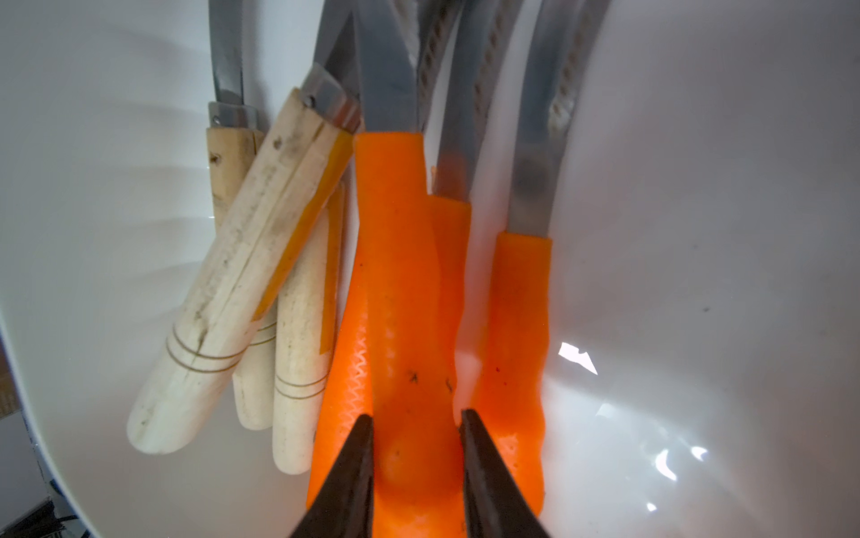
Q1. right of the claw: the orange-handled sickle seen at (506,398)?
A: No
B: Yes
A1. B

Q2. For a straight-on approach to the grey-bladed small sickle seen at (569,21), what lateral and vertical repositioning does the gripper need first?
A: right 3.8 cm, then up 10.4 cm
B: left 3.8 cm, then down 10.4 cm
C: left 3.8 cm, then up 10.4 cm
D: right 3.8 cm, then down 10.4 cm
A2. A

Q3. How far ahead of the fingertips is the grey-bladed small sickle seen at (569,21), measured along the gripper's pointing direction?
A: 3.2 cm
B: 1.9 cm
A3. A

